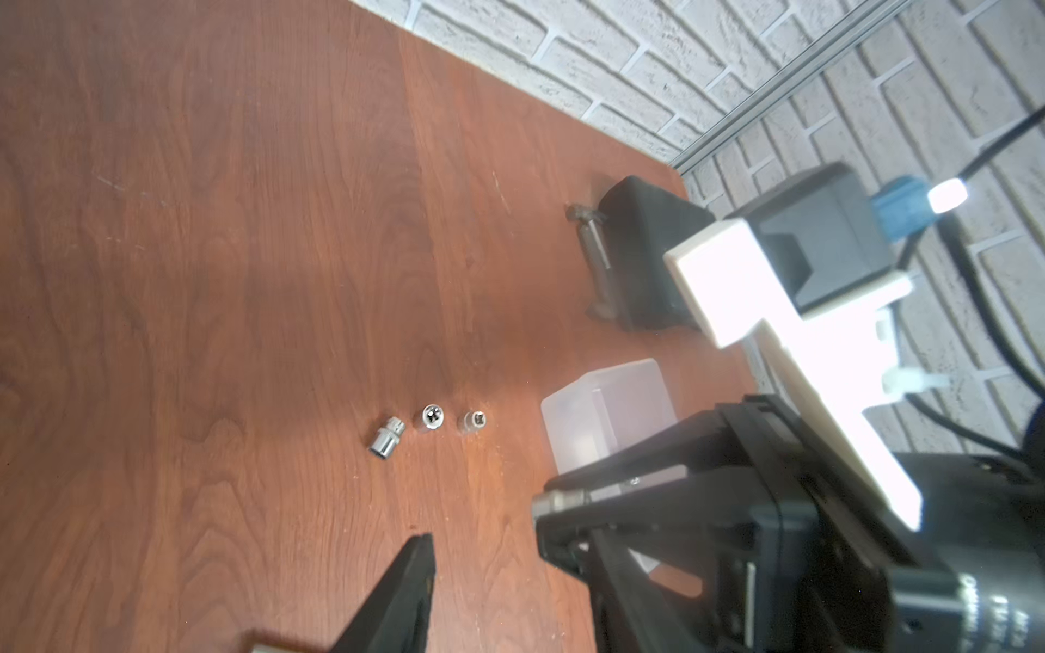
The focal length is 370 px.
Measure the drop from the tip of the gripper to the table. The drop is 18.7 cm.
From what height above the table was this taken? It's 27.6 cm up.
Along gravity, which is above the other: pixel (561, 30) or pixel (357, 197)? It's pixel (561, 30).
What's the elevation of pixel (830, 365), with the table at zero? It's 24.4 cm up.
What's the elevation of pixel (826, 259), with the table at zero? It's 25.4 cm up.
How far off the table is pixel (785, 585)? Its height is 21.3 cm.
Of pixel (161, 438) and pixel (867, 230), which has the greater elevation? It's pixel (867, 230).
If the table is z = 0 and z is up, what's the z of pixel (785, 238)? It's 24.9 cm up.
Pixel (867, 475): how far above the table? It's 24.0 cm up.
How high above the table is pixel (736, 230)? It's 24.1 cm up.
